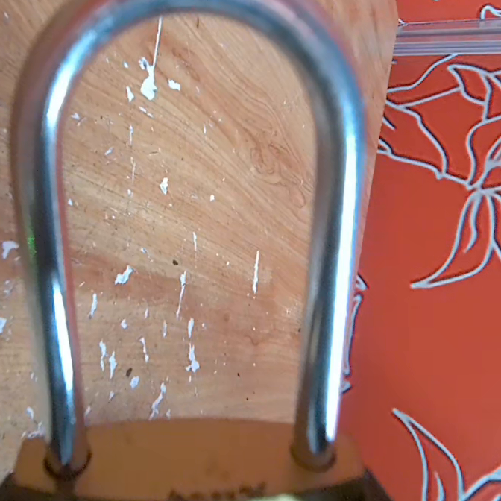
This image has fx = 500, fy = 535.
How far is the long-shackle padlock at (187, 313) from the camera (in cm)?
7.3
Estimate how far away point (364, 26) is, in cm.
55.5
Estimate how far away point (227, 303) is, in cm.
31.2
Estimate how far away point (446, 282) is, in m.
0.704
